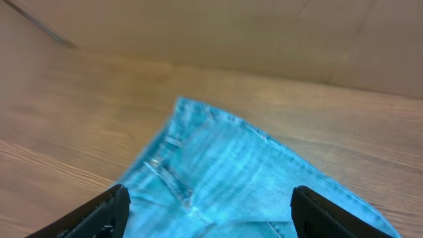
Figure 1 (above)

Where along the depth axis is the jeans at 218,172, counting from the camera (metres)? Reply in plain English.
Somewhere near 0.419 metres.

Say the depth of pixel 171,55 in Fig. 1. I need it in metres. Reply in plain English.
It's 0.628 metres away.

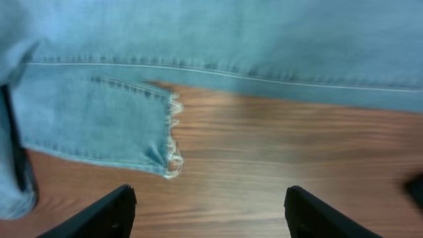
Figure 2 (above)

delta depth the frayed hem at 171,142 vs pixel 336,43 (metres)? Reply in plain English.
I'd say 0.077 metres.

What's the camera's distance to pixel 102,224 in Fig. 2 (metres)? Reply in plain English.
Maybe 0.068 metres.

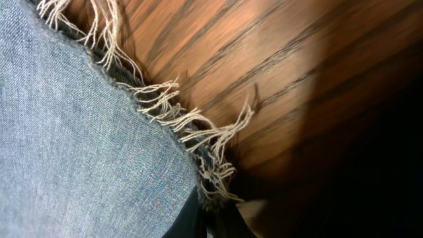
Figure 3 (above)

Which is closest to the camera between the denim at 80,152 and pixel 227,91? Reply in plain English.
I'd say pixel 227,91.

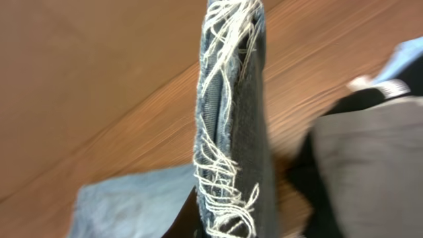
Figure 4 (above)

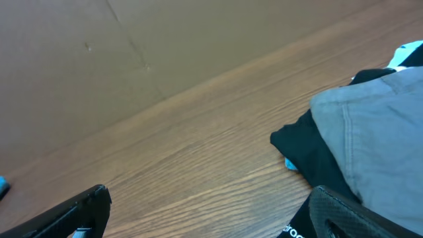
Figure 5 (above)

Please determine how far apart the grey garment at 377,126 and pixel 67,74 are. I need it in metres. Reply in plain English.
My estimate is 0.655 metres.

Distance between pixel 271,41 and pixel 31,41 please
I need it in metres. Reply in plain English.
Somewhere around 0.603 metres.

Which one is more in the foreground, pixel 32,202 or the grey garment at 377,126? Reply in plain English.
It looks like the grey garment at 377,126 is nearer.

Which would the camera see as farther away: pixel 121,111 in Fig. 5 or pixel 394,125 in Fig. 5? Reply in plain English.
Pixel 121,111 in Fig. 5 is deeper.

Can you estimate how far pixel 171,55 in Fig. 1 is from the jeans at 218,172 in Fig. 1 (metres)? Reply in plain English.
It's about 0.381 metres.

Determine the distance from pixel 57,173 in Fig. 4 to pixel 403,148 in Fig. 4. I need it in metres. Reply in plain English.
Best guess: 0.960 metres.

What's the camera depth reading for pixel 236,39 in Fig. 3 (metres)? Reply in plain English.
I'd estimate 0.068 metres.

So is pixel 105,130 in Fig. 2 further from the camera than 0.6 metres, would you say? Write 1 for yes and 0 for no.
0

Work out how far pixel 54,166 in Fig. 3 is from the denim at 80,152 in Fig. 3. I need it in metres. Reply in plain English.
Looks like 0.024 metres.

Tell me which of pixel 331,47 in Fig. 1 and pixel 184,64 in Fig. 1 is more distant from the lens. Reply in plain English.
Looks like pixel 184,64 in Fig. 1.

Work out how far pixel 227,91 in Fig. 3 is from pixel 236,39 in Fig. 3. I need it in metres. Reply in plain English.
I'd say 0.017 metres.

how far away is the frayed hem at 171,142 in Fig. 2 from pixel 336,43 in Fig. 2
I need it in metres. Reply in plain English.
Around 0.239 metres.

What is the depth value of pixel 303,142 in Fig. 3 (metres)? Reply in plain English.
0.071 metres from the camera.

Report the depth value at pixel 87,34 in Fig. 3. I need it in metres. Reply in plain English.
Roughly 0.085 metres from the viewpoint.

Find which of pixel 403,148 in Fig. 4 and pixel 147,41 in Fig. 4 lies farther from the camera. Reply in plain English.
I think pixel 147,41 in Fig. 4.

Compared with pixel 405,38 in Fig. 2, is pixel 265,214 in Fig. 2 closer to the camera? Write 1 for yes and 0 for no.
0

